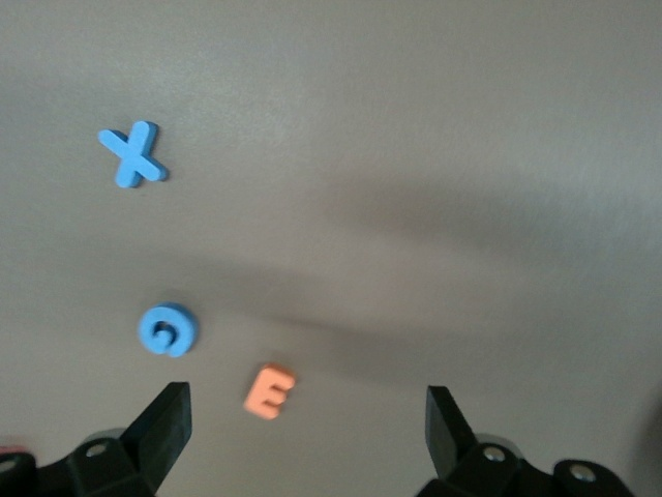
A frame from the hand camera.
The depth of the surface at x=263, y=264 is 0.231 m.
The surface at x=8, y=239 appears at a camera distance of 0.235 m.
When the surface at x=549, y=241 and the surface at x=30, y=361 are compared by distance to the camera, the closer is the surface at x=549, y=241.
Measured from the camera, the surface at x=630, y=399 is 0.240 m away.
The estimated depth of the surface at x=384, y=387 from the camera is 0.246 m.
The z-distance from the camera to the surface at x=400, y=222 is 0.222 m.
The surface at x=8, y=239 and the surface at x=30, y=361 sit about 0.080 m from each other.
